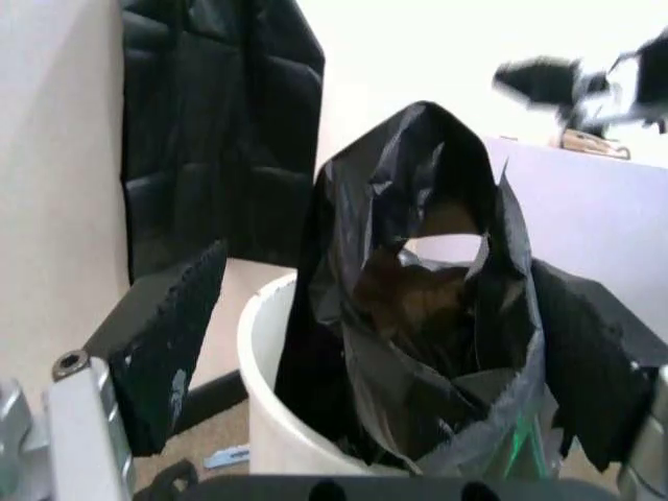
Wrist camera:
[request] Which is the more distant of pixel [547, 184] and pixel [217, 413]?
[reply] Pixel [547, 184] sits farther back.
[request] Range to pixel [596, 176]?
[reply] I'd estimate 65.6 cm.
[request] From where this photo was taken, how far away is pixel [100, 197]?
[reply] 40.0 cm from the camera.
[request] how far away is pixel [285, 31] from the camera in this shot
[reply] It's about 44.7 cm away.
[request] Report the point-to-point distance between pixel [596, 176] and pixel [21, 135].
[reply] It's about 89.4 cm.
